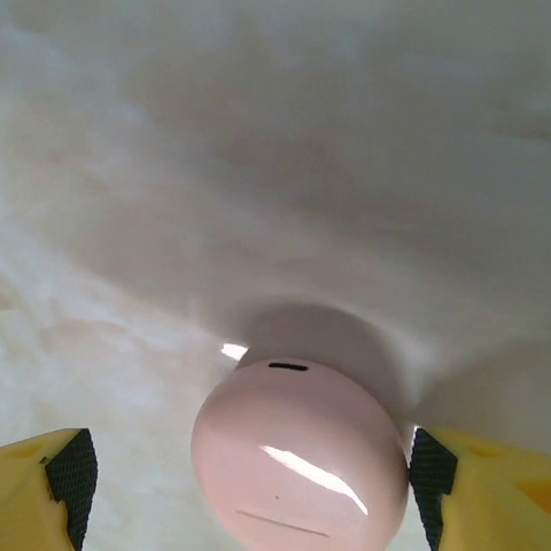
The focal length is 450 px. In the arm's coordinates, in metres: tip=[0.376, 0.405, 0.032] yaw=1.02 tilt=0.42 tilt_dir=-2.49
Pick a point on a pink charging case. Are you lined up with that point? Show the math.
Pink charging case: pixel (300, 458)
Where the gripper would land: (256, 448)
Offset right in the image ~ 0.009 m
Offset up in the image ~ 0.000 m
Image right, in the arm's axes = (cos(yaw), sin(yaw)) = (cos(1.02), sin(1.02)) = (0.523, 0.852)
Image up, in the arm's axes = (-sin(yaw), cos(yaw)) = (-0.852, 0.523)
Move = offset right * image right + offset up * image up = 0.009 * (0.523, 0.852) + 0.000 * (-0.852, 0.523) = (0.005, 0.008) m
New position = tip + move = (0.376, 0.405) + (0.005, 0.008) = (0.381, 0.413) m
Distance to move = sqrt(0.005**2 + 0.008**2) = 0.009 m
Lined up (within 0.02 m)? 0.009 < 0.02, so yes
